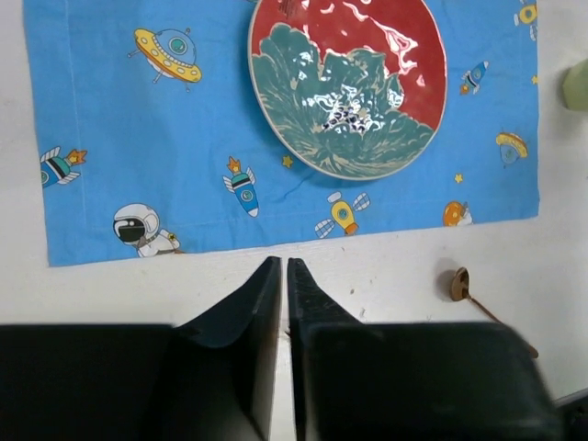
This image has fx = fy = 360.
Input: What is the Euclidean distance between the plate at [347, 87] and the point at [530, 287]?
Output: 362 millimetres
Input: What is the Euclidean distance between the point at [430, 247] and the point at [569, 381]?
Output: 331 millimetres
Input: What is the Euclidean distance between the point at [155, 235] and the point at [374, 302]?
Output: 233 millimetres
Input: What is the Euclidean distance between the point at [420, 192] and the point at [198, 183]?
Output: 240 millimetres
